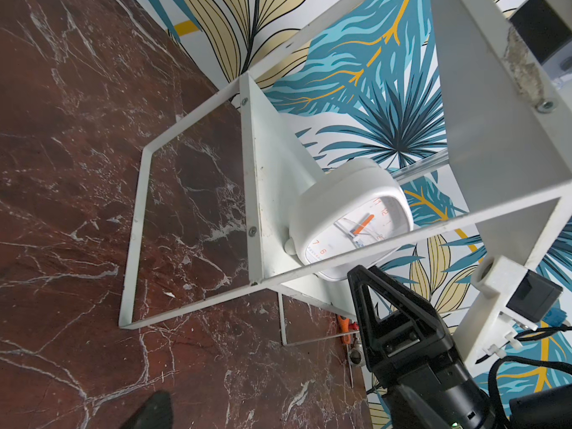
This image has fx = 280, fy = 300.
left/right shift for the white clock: 5.4 cm right.
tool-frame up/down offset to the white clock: 1.1 cm up.
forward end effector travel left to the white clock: 13.4 cm.
